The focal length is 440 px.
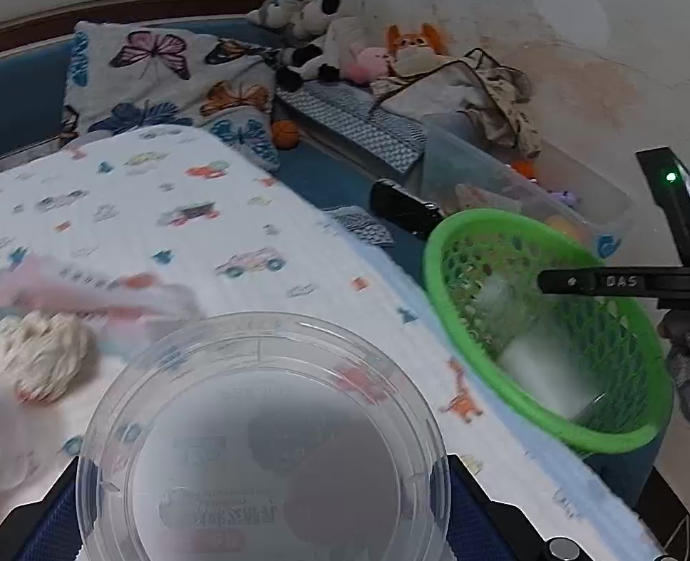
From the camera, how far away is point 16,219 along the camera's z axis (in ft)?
1.06

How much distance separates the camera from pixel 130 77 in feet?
3.04

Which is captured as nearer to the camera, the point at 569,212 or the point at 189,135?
the point at 189,135

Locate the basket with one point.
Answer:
(613, 426)

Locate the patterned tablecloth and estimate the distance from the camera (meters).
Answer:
[136,227], 0.338 meters

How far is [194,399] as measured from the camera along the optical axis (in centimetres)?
10.2

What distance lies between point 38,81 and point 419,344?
1140 millimetres

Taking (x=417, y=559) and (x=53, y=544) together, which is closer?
(x=53, y=544)

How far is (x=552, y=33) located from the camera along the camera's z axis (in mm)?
823

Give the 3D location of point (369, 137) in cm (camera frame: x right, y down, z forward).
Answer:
(7.1, -35.9, 107.0)

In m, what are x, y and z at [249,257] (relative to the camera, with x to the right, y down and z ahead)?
(-0.072, -0.018, 0.329)

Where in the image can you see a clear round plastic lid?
(261, 490)

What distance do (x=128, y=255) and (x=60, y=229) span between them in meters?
0.08

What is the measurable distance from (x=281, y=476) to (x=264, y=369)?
0.090 ft

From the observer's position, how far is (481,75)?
90.8 centimetres

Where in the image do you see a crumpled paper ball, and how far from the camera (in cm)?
[43, 351], 17.6 cm

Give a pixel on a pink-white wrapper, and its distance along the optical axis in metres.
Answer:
[93, 291], 0.196 metres

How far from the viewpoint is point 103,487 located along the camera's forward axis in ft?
0.28

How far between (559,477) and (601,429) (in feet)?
0.64

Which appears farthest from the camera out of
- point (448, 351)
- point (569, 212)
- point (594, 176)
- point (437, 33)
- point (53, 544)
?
point (437, 33)

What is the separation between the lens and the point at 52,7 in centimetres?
120.8

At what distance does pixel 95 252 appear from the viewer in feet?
1.00
